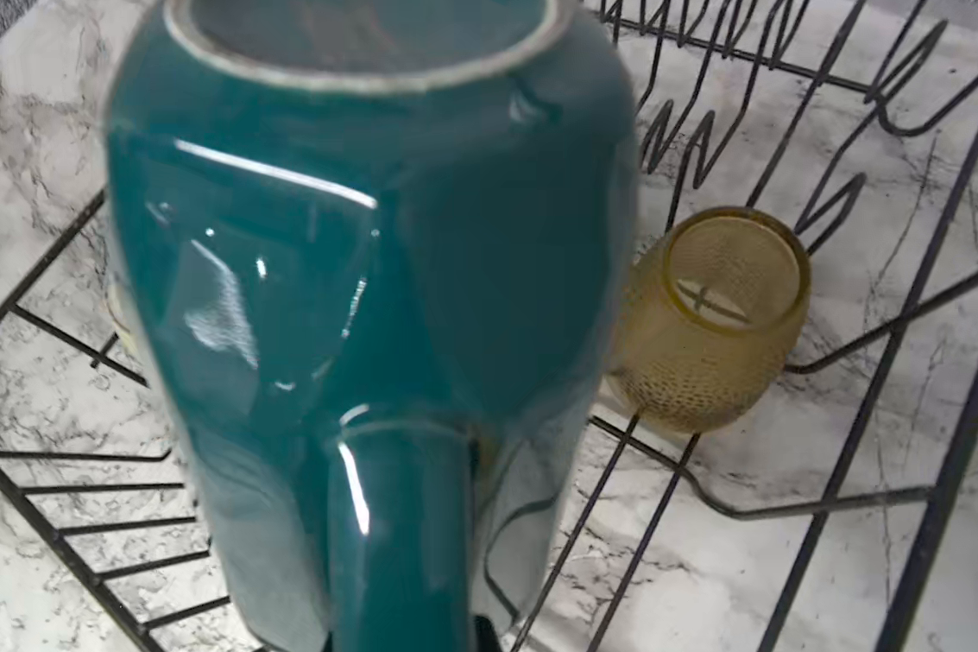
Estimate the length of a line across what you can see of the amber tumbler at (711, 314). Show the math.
Real size ≈ 9.1 cm
Endpoints: (673, 430), (747, 209)
Size in the image = √((747 − 673)² + (430 − 209)²) = 233 px
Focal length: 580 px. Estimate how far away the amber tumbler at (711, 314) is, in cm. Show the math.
Depth = focal length × real size ÷ size in the image = 580 × 9.1 ÷ 233 = 22.7 cm
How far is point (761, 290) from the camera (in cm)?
21.0
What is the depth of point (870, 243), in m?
0.307
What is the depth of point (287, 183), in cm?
6.3
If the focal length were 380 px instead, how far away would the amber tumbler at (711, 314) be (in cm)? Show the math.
Depth = focal length × real size ÷ size in the image = 380 × 9.1 ÷ 233 = 14.8 cm
